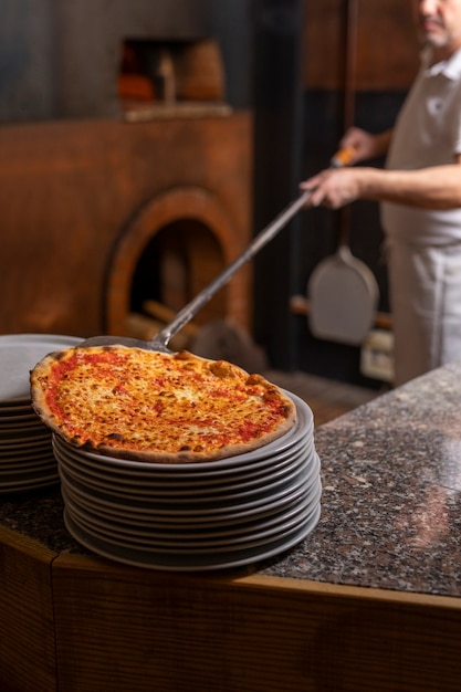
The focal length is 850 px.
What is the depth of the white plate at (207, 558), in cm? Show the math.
Opposite edges: (66, 529), (313, 529)
True size ~ 34.7 cm
Size in the image = 313 - 66 = 247 px
Depth = focal length * true size / size in the image = 850 * 34.7 / 247 = 119.4 cm
